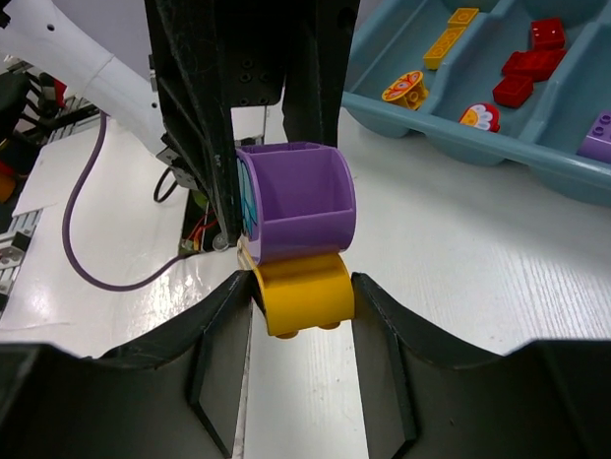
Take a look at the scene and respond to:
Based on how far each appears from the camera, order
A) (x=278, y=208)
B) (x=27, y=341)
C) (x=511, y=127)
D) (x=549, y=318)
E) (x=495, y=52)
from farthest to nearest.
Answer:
(x=27, y=341)
(x=495, y=52)
(x=511, y=127)
(x=549, y=318)
(x=278, y=208)

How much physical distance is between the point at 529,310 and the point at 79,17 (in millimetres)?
730

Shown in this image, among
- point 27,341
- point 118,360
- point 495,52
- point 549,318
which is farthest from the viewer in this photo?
point 27,341

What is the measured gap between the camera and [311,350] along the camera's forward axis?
1.407 ft

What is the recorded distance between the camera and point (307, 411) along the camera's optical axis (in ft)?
1.309

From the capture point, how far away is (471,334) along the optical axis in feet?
1.238

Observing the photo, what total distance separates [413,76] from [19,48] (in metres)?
0.452

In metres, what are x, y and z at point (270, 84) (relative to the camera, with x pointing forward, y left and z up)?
(0.187, 0.017, 0.070)

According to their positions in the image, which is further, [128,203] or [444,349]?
[128,203]

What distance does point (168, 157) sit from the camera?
0.465 metres

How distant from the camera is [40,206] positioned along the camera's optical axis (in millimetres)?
783

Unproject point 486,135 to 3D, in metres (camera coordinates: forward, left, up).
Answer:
(0.371, -0.173, 0.090)

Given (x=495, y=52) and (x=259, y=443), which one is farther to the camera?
(x=495, y=52)

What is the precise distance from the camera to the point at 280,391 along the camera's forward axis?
419mm

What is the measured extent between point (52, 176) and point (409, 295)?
794 mm

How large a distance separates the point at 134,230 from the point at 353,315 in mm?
586

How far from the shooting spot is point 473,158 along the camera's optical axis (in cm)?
44.1

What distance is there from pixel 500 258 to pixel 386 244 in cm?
12.1

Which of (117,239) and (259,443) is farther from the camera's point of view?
(117,239)

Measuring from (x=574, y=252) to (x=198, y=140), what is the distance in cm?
37.7

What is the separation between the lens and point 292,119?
0.602ft

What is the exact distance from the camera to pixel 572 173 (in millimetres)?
326

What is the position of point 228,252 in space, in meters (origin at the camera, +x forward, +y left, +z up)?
(0.538, 0.107, -0.032)
